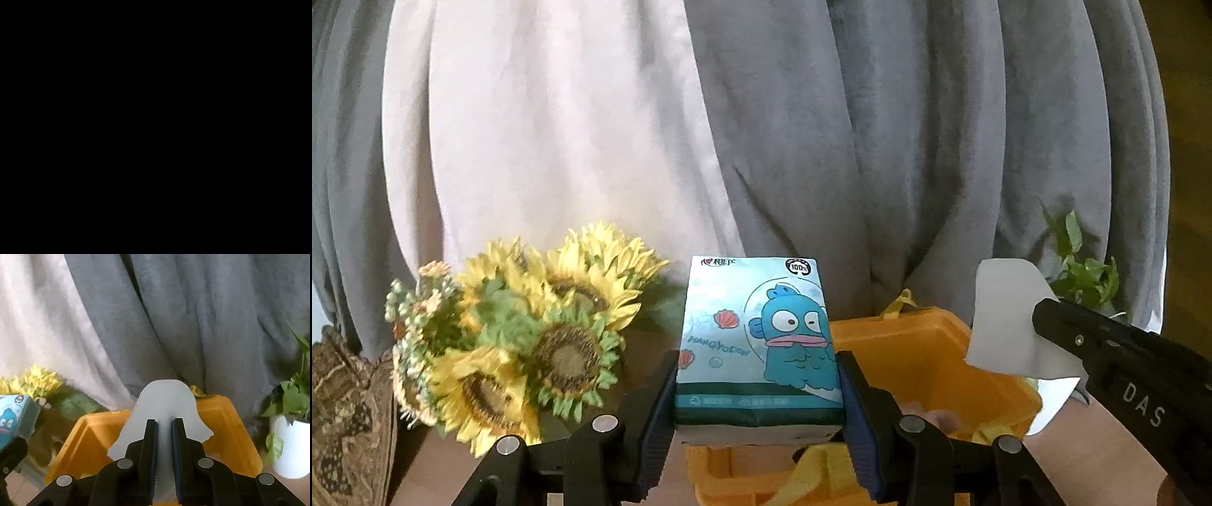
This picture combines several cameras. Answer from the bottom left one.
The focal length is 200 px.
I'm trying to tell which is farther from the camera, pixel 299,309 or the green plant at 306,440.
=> pixel 299,309
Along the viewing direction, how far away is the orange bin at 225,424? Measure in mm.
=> 306
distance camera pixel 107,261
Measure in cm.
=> 27.4
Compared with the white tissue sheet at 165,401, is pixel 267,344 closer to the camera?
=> nope
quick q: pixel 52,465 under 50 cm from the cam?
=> yep
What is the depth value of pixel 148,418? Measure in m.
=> 0.136
